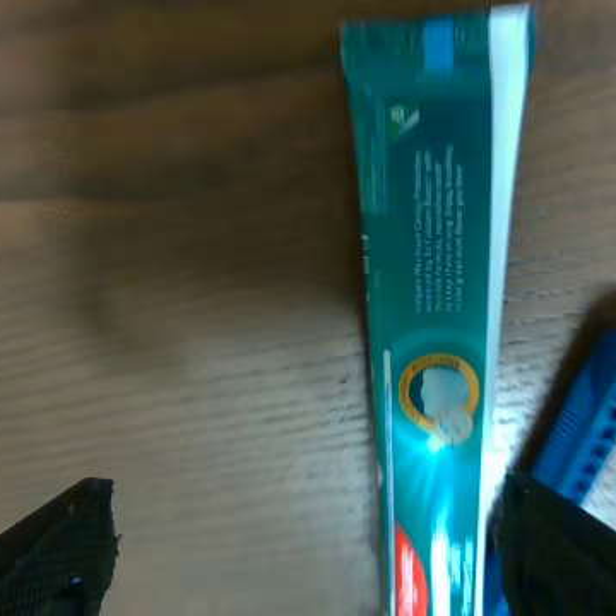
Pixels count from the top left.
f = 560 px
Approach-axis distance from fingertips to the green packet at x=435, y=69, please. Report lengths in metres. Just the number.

0.034

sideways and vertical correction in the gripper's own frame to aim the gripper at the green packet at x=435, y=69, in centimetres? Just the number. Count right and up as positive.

2.5, 6.7

